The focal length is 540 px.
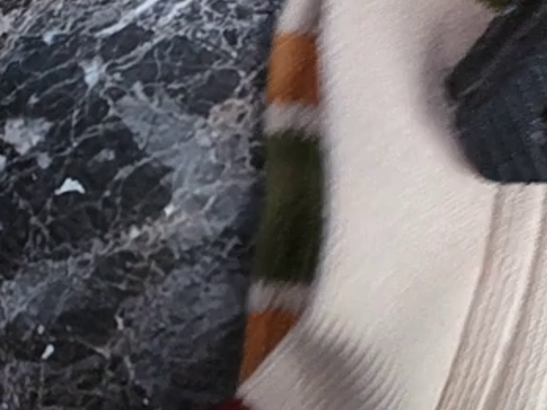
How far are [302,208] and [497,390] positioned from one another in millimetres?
54

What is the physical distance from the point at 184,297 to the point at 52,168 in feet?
0.128

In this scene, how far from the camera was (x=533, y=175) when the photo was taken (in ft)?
0.307

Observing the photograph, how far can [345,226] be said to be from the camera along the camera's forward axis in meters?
0.098

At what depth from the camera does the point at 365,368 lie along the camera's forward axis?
9.5 centimetres

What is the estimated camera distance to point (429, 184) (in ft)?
0.334

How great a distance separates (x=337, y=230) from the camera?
0.097m

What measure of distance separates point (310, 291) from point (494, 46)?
0.189 feet

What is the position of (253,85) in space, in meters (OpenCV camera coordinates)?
(-0.004, -0.025, 0.112)

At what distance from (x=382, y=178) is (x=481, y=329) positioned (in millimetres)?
36

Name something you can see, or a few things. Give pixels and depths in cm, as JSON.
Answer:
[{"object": "striped sock", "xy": [389, 270], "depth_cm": 9.8}, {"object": "bench", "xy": [90, 129], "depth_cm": 10.8}]

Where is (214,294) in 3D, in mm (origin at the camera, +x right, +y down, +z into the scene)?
(-12, 18, 109)

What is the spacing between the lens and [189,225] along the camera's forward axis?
0.109 meters

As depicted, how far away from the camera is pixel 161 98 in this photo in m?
0.110

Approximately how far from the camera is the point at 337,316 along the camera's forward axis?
0.095 metres
